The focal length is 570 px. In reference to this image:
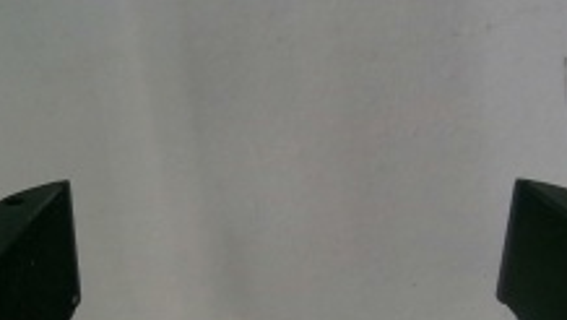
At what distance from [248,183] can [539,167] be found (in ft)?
0.340

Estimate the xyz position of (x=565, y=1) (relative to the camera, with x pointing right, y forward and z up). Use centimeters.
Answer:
(9.3, 19.7, 5.2)

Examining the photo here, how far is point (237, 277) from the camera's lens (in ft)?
0.655

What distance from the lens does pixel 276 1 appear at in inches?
7.20

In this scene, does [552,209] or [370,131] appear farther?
[370,131]

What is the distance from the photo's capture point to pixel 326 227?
0.201 metres

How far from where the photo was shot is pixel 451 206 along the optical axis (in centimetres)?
20.6

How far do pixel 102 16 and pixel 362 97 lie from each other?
3.48 inches

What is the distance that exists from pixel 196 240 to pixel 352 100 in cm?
7.2

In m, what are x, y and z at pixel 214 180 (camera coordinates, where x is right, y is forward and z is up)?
(-0.024, 0.192, -0.007)

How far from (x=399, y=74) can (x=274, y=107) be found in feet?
0.142

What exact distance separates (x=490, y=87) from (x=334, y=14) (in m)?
0.060

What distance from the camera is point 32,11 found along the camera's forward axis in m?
0.173

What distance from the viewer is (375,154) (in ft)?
0.649

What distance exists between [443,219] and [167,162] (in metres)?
0.100

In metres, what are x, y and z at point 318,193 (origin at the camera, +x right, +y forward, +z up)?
(0.012, 0.198, -0.012)

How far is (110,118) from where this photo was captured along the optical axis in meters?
0.183

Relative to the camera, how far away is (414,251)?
207 millimetres

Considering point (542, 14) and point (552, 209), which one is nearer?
point (552, 209)

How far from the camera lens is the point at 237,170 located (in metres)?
0.192
